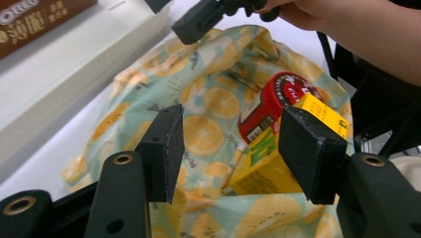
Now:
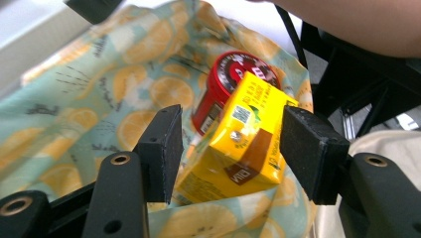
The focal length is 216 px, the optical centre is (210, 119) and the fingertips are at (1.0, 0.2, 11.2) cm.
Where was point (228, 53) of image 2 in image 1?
[281, 73]
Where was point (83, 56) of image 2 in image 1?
[184, 68]
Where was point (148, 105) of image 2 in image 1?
[202, 111]
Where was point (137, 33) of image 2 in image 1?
[217, 52]
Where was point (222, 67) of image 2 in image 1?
[278, 86]
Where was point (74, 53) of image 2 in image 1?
[178, 66]
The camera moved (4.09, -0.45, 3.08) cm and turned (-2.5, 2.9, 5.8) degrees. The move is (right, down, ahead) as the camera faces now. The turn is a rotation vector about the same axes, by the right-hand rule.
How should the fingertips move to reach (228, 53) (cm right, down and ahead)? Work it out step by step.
Match in image 1: (281, 73)
Lens distortion: small
Corrected for the turn = (281, 73) rotated by (2.5, -2.9, -5.8) degrees = (264, 57)
Parallax in x = 264 - 228 = 36 px
Pixels from centre = 264 - 210 = 54 px
Depth = (focal length * move right - pixels from centre * move ahead) / parallax = (216 * 4.09 - 54 * 3.08) / 36 = (883.44 - 166.32) / 36 = 717.12 / 36 = 19.9 cm
Right of the camera = (x - centre x) * depth / focal length = (228 - 210) * 19.9 / 216 = 1.7 cm
Down from the camera = (y - centre y) * depth / focal length = (53 - 119) * 19.9 / 216 = -6.1 cm
From the fingertips = (right, down, depth) - fingertips = (1.7, -6.1, 19.9) - (1.0, 0.2, 11.2) = (0.7, -6.3, 8.7) cm
If I closed now, would that point be between the fingertips? no
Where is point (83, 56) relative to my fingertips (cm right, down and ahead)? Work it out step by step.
Match in image 1: (184, 68)
Lens distortion: small
Corrected for the turn = (184, 68) rotated by (2.5, -2.9, -5.8) degrees = (167, 61)
Parallax in x = 167 - 83 = 84 px
Pixels from centre = 167 - 210 = -43 px
Depth = (focal length * move right - pixels from centre * move ahead) / parallax = (216 * 4.09 - (-43) * 3.08) / 84 = (883.44 - (-132.44)) / 84 = 1015.88 / 84 = 12.1 cm
Right of the camera = (x - centre x) * depth / focal length = (83 - 210) * 12.1 / 216 = -7.1 cm
Down from the camera = (y - centre y) * depth / focal length = (56 - 119) * 12.1 / 216 = -3.5 cm
From the fingertips = (right, down, depth) - fingertips = (-7.1, -3.5, 12.1) - (1.0, 0.2, 11.2) = (-8.1, -3.7, 0.9) cm
If I closed now, would that point be between the fingertips? no
